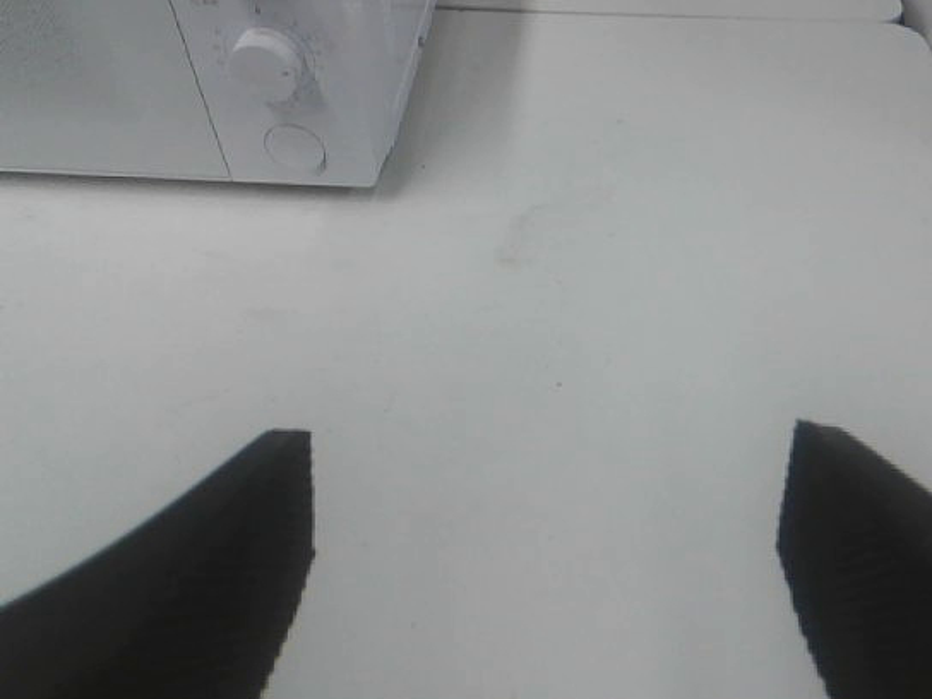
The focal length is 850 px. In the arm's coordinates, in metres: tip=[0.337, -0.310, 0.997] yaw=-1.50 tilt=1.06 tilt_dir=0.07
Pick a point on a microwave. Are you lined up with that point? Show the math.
Microwave: at (230, 35)
Spot straight below the gripper: below the image
Gap right in the image: about -0.162 m
Gap up in the image: about 0.343 m
Image right, in the arm's axes = (cos(yaw), sin(yaw)) = (cos(-1.50), sin(-1.50)) = (0.071, -0.997)
Image up, in the arm's axes = (-sin(yaw), cos(yaw)) = (0.997, 0.071)
Move = gap right * image right + gap up * image up = -0.162 * (0.071, -0.997) + 0.343 * (0.997, 0.071) = (0.330, 0.186) m
New position = tip + move = (0.337, -0.310) + (0.330, 0.186) = (0.667, -0.124) m
Length of the move = sqrt(0.330^2 + 0.186^2) = 0.379 m
Lined up (within 0.02 m)? 0.379 >= 0.02, so no
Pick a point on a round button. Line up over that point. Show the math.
Round button: at (295, 146)
Spot straight below the gripper: below the image
Gap right in the image: about -0.142 m
Gap up in the image: about 0.336 m
Image right, in the arm's axes = (cos(yaw), sin(yaw)) = (cos(-1.50), sin(-1.50)) = (0.071, -0.997)
Image up, in the arm's axes = (-sin(yaw), cos(yaw)) = (0.997, 0.071)
Move = gap right * image right + gap up * image up = -0.142 * (0.071, -0.997) + 0.336 * (0.997, 0.071) = (0.325, 0.165) m
New position = tip + move = (0.337, -0.310) + (0.325, 0.165) = (0.662, -0.145) m
Length of the move = sqrt(0.325^2 + 0.165^2) = 0.364 m
Lined up before moving (within 0.02 m)? 0.364 >= 0.02, so no
